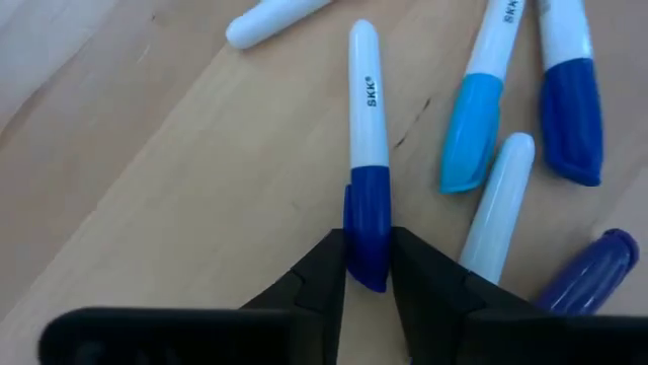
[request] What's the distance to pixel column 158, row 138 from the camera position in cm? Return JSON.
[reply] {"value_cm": 11.2}
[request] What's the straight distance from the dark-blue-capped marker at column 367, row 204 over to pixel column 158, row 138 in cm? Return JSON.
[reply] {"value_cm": 7.4}
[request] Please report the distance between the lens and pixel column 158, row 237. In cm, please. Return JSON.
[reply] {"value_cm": 10.9}
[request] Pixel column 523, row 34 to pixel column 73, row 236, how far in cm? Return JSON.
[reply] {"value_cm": 16.4}
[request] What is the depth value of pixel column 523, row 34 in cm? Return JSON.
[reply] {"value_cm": 10.3}
